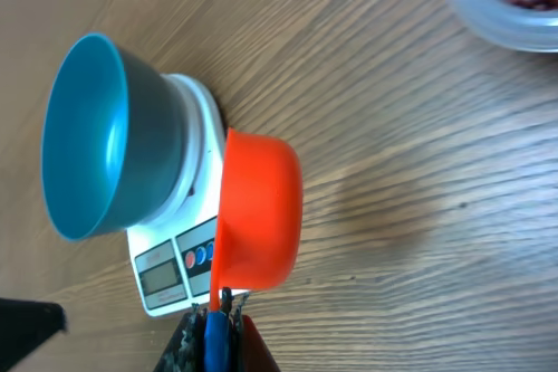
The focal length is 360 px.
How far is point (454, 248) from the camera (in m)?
0.192
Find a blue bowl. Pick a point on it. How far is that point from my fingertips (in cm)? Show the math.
Where the fingertips would meet: at (227, 332), depth ≈ 9.5 cm
Blue bowl: at (113, 130), depth ≈ 37.3 cm
Forward = object depth - fingertip depth = 37.3 - 9.5 = 27.8 cm
Right of the fingertips ≈ -11.8 cm
Down from the fingertips ≈ -10.6 cm
Distance = sqrt(forward^2 + right^2 + down^2) = sqrt(27.8^2 + (-11.8)^2 + (-10.6)^2) = 32.0 cm
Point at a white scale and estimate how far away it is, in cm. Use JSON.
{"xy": [172, 236], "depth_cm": 33.1}
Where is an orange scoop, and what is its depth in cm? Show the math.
Pixel: (261, 179)
Opposite edges: (251, 289), (268, 137)
Span in the image = sqrt((268 - 251)^2 + (289 - 137)^2) = 153 px
Actual span ≈ 5.5 cm
Depth = focal length * actual span / span in the image = 360 * 5.5 / 153 = 12.9 cm
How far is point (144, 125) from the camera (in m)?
0.251
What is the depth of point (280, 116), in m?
0.282
